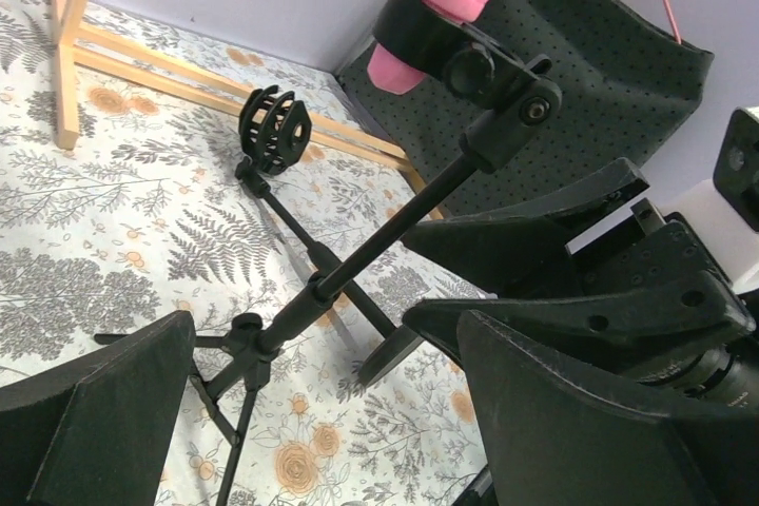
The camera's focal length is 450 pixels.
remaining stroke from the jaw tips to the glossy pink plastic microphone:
3.1 inches.
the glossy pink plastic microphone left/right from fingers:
Right by 0.9 inches.
